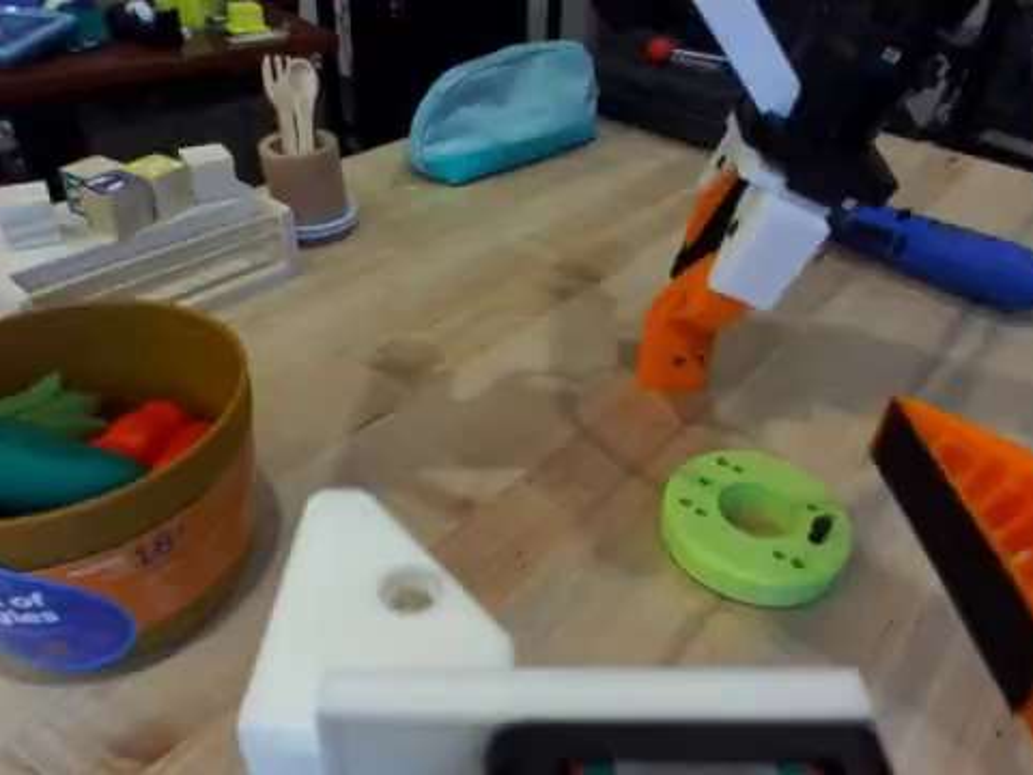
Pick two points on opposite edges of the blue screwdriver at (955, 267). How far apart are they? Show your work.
Real size: about 4.6 cm
Opposite edges: (948, 291), (968, 230)
Size in the image = sqrt((968 - 948)^2 + (291 - 230)^2) = 64 px
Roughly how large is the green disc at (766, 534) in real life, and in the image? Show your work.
Real size: about 8.5 cm
Opposite edges: (667, 485), (838, 570)
Size in the image = sqrt((838 - 667)^2 + (570 - 485)^2) = 191 px
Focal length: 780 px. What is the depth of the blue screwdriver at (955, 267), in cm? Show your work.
Distance from the camera = focal length * real size / size in the image = 780 * 4.6 / 64 = 56.1 cm
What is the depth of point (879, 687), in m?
0.326
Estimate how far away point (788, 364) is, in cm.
51.1
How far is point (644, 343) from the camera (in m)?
0.471
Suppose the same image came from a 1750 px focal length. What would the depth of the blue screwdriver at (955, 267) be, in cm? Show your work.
Distance from the camera = focal length * real size / size in the image = 1750 * 4.6 / 64 = 125.8 cm
